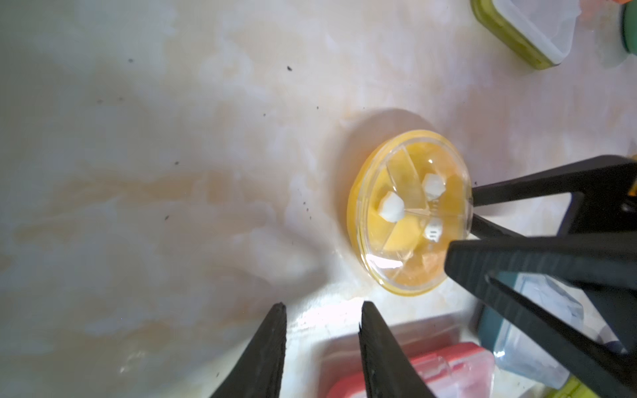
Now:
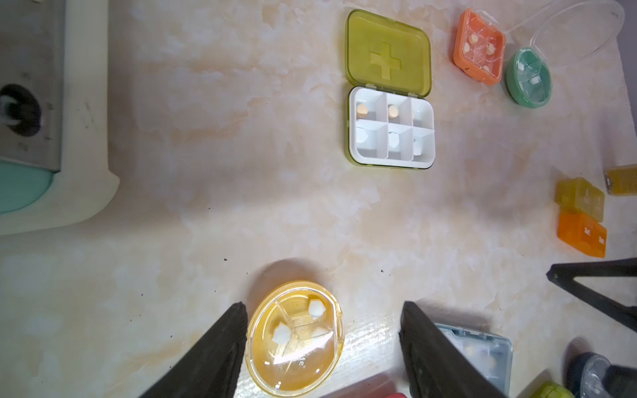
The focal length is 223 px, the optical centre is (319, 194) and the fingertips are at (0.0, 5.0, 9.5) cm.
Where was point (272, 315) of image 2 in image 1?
[378, 184]
